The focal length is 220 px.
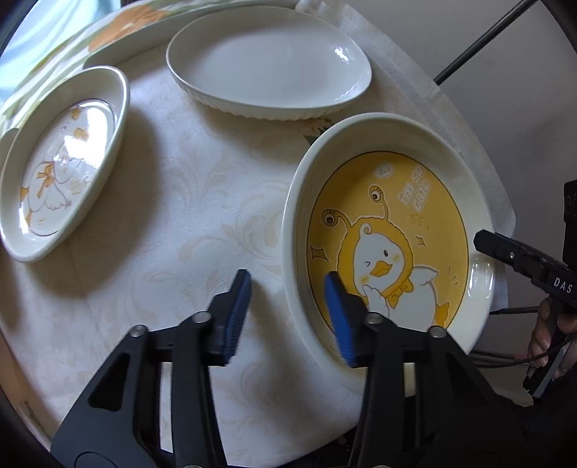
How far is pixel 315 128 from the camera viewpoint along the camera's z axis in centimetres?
15.9

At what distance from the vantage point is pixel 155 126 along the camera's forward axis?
131mm

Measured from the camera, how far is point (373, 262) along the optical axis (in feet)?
0.444

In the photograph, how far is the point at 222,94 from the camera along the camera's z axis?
0.149m

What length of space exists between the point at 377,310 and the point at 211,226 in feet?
0.382

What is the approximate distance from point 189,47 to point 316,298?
0.240 m

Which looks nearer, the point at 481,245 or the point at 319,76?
the point at 481,245

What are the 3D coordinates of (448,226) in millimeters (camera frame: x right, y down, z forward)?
(134, 6, 154)

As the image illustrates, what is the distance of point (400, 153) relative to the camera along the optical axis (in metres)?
0.159

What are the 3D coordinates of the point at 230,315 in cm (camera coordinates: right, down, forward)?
(-2.4, 3.8, 8.1)

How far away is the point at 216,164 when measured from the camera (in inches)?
5.31

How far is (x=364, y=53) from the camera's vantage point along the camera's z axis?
0.189 meters

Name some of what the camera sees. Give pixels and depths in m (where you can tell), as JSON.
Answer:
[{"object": "plain white oval plate", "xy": [267, 61], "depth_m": 0.169}, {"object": "white-clothed table", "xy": [180, 215], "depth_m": 0.122}, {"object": "smaller duck plate", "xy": [61, 162]}]

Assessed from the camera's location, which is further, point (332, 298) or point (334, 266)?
point (334, 266)

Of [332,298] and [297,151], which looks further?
[297,151]

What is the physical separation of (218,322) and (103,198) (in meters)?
0.117

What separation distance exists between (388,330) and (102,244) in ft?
0.529

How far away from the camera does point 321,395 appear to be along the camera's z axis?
111 millimetres
